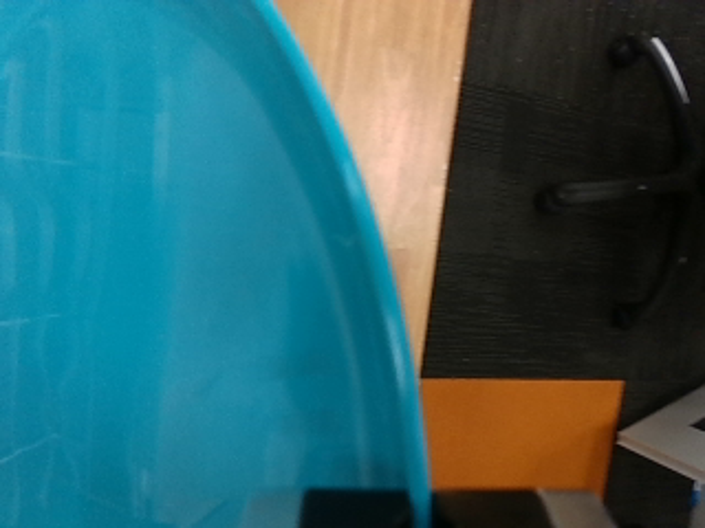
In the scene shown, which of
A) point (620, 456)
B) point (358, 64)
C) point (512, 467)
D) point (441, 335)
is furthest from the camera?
point (620, 456)

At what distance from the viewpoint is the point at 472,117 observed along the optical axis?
1321 mm

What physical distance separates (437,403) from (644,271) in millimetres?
590

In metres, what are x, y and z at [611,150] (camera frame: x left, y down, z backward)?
(-0.536, -0.244, -1.468)

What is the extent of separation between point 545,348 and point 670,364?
0.388m

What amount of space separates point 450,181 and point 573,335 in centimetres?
47.0

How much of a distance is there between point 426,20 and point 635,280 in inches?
49.80

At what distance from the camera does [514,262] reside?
1.407 m

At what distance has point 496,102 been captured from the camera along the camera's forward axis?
1.336 metres

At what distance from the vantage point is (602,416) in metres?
1.568

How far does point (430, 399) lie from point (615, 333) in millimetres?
490

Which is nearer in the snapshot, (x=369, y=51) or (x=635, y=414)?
(x=369, y=51)

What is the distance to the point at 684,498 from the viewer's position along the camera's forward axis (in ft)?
5.660

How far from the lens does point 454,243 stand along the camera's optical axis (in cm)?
134.4

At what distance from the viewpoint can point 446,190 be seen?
132.3cm

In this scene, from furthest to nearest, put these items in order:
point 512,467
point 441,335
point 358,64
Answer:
point 512,467
point 441,335
point 358,64

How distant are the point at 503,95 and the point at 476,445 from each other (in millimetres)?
725

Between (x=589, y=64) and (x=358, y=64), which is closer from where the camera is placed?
(x=358, y=64)

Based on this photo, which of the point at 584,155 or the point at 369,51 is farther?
the point at 584,155

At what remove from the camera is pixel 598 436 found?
157.3cm

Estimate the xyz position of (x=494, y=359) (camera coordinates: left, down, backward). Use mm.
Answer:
(-276, 203, -1421)

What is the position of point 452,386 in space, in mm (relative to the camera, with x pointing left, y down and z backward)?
(-183, 252, -1385)

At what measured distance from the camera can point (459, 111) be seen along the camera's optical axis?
1307mm
